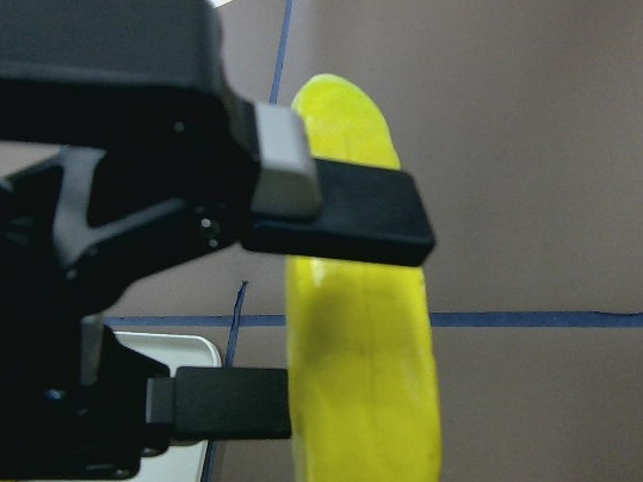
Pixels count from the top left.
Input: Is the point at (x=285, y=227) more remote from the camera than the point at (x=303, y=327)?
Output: no
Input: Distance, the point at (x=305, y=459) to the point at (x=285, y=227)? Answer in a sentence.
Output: The point at (x=285, y=227) lies at a distance from the point at (x=305, y=459) of about 55 mm.
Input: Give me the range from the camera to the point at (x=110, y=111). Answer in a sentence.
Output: Seen from the camera, the point at (x=110, y=111) lies at a depth of 81 mm.
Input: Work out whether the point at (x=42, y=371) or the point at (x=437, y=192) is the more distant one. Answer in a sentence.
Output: Between the point at (x=42, y=371) and the point at (x=437, y=192), the greater distance from the camera belongs to the point at (x=437, y=192).
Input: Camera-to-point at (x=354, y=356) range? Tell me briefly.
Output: The point at (x=354, y=356) is at a depth of 132 mm.
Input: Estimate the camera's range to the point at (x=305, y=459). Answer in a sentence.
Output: The point at (x=305, y=459) lies at roughly 124 mm from the camera.
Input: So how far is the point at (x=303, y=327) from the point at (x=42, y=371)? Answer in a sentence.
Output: The real-world distance between the point at (x=303, y=327) and the point at (x=42, y=371) is approximately 66 mm.
